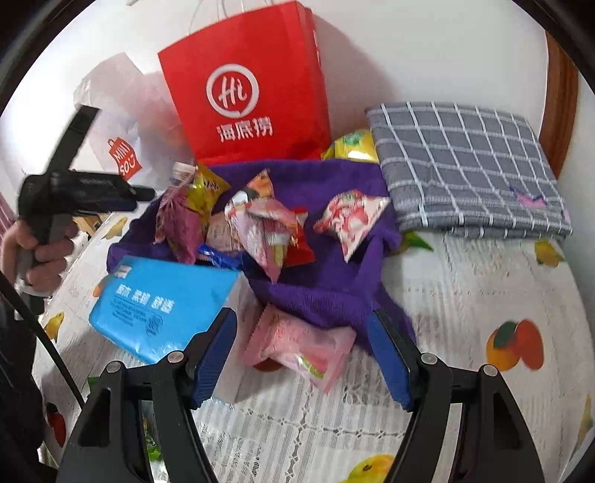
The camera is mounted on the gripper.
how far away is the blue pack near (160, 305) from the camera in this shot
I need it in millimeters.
Approximately 138 mm.

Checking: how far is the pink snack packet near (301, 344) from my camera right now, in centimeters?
It's roughly 14.1 cm from the lens.

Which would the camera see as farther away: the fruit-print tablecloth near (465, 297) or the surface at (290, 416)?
The fruit-print tablecloth near (465, 297) is further.

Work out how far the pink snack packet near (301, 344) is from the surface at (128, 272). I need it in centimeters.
Estimated: 16.8 cm.

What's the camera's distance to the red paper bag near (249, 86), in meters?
About 0.242 m.

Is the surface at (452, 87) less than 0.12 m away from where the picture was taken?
no

